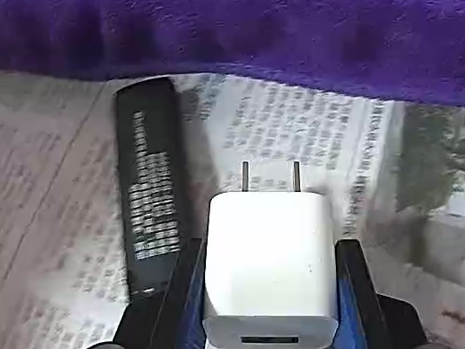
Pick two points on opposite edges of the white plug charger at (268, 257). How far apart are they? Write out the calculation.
Real span ≈ 2.6 cm
Opposite edges: (206, 257), (334, 257)
Span in pixels = 334 - 206 = 128 px
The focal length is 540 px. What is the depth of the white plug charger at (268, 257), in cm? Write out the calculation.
Depth = focal length × real span / span in pixels = 540 × 2.6 / 128 = 11.0 cm
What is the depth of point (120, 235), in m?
0.150
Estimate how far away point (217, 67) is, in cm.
17.2
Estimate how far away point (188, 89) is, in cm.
17.6
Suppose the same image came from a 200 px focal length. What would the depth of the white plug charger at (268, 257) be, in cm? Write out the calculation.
Depth = focal length × real span / span in pixels = 200 × 2.6 / 128 = 4.1 cm
